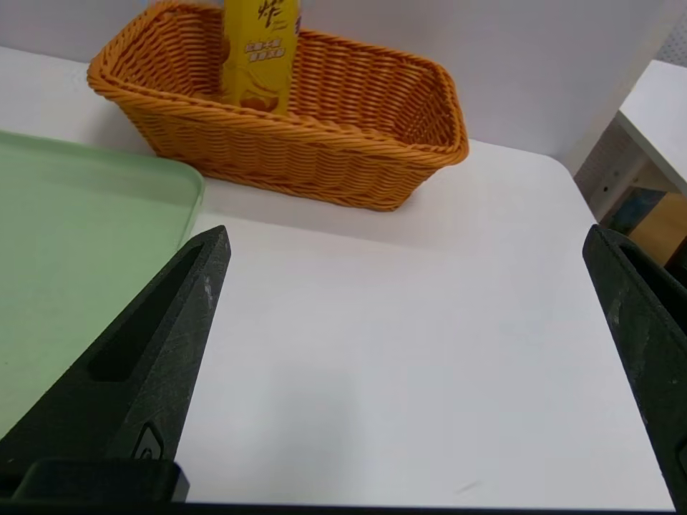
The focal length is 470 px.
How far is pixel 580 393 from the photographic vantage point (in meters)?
0.326

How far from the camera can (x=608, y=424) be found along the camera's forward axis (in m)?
0.310

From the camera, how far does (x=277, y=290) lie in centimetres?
34.1

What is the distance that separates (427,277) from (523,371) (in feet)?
0.337

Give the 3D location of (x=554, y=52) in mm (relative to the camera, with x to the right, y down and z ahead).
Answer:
(227, -220, 485)

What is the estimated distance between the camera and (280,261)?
1.184 ft

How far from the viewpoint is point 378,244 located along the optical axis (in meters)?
0.397

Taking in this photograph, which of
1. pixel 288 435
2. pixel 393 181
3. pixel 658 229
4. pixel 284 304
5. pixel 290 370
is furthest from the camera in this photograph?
pixel 658 229

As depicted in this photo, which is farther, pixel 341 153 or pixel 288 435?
pixel 341 153

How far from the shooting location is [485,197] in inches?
18.88

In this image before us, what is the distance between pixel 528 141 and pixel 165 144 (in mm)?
415

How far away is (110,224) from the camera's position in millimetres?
353

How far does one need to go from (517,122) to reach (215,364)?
17.55 inches

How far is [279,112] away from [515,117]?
0.954 feet

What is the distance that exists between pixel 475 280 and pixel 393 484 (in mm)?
189

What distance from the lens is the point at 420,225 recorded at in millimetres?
426

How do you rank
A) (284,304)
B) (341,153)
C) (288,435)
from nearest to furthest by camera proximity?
(288,435) → (284,304) → (341,153)

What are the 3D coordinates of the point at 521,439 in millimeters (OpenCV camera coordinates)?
(114, 117, 291)

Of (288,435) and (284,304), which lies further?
(284,304)

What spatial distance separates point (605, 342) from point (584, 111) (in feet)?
0.991

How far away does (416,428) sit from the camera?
0.284 metres

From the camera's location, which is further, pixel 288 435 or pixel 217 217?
pixel 217 217

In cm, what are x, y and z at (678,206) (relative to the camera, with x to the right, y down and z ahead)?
(124.5, -19.1, 165.5)
